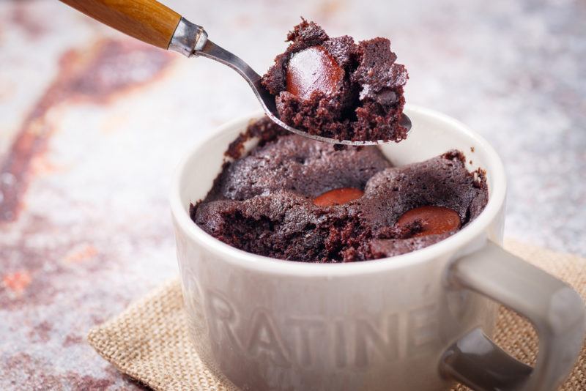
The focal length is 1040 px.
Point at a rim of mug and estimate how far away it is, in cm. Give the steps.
Location: (351, 266)
Endpoints: (179, 228), (501, 204)
Span in pixels = √((501 − 179)² + (228 − 204)²) = 323 px
Actual span ≈ 9.5 cm
Distance from the camera = focal length × actual span / span in pixels = 1040 × 9.5 / 323 = 30.6 cm
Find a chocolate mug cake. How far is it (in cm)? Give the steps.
Location: (335, 199)
Endpoints: (192, 206), (486, 201)
Span in pixels = √((486 − 192)² + (206 − 201)²) = 294 px
Actual span ≈ 9.9 cm
Distance from the camera = focal length × actual span / span in pixels = 1040 × 9.9 / 294 = 35.0 cm
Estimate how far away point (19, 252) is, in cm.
43.8
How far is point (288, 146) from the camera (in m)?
0.380
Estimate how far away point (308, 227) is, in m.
0.342
